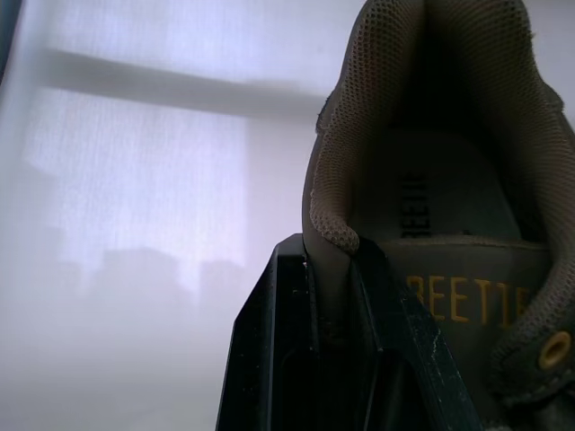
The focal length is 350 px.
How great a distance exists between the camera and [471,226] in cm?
10.5

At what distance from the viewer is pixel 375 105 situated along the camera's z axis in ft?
0.268

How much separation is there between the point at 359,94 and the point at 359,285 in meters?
0.042

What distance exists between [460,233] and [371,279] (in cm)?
4.6

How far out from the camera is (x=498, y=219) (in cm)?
10.2

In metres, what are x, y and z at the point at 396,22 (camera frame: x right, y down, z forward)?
(0.022, -0.040, 0.074)

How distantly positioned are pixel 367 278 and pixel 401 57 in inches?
1.91

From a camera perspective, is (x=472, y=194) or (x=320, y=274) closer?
(x=320, y=274)

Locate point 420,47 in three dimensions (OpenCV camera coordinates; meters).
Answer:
(0.030, -0.039, 0.082)

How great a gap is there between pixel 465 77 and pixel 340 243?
5.0 cm

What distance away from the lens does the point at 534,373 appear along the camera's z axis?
68 mm

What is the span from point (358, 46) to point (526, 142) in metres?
0.048

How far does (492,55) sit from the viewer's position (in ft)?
0.248

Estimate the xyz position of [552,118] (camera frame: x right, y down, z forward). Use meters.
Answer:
(0.061, -0.022, 0.082)

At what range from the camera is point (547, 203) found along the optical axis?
0.086 m

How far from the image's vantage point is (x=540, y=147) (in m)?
0.085

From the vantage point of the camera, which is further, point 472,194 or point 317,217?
point 472,194

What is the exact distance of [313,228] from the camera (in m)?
0.078

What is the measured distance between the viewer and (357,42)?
7.6 centimetres

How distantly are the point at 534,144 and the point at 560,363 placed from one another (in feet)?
0.163
